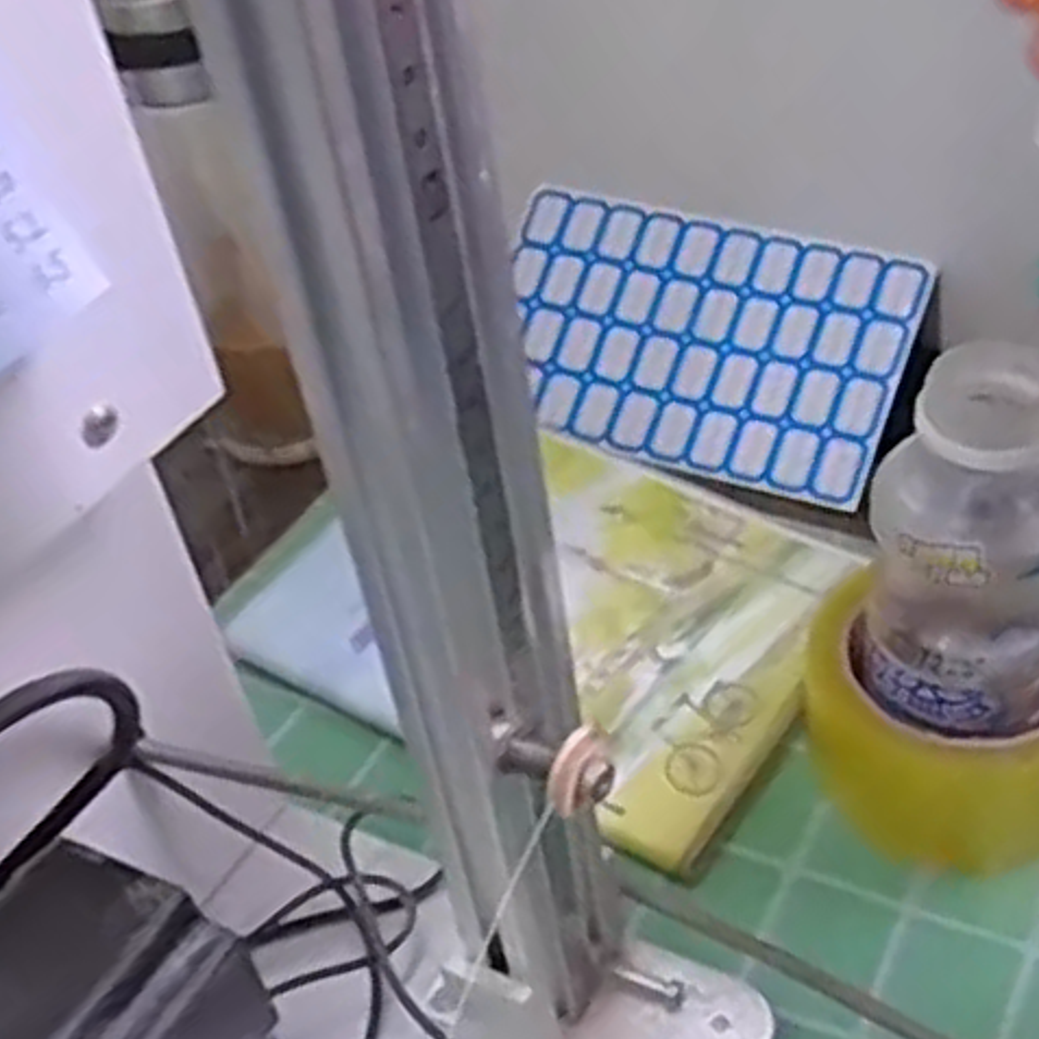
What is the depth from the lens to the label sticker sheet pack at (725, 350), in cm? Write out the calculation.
Edge pixels: (512, 267), (915, 350)
Real size across the view ≈ 18.8 cm
Apparent size = √((915 − 512)² + (350 − 267)²) = 411 px
Focal length ≈ 1350 px
Depth = focal length × real size ÷ apparent size = 1350 × 18.8 ÷ 411 = 61.8 cm
